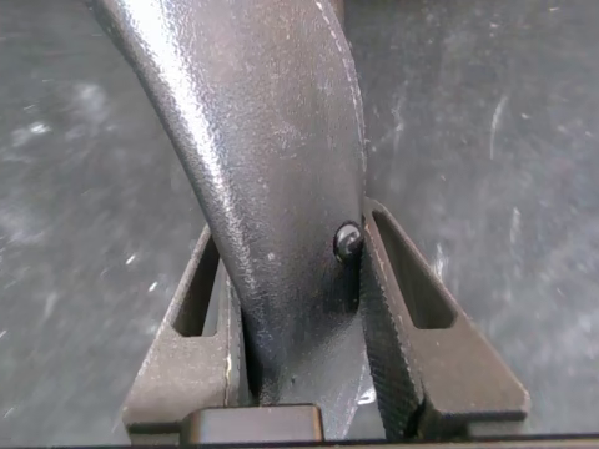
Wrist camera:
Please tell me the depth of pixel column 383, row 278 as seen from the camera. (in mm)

Maybe 96 mm.

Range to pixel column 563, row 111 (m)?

Its depth is about 0.18 m.

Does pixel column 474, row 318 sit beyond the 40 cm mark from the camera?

No.

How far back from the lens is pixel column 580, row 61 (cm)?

It's about 17 cm away.

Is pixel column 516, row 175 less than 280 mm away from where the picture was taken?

Yes.

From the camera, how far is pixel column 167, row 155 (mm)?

Depth: 145 mm.

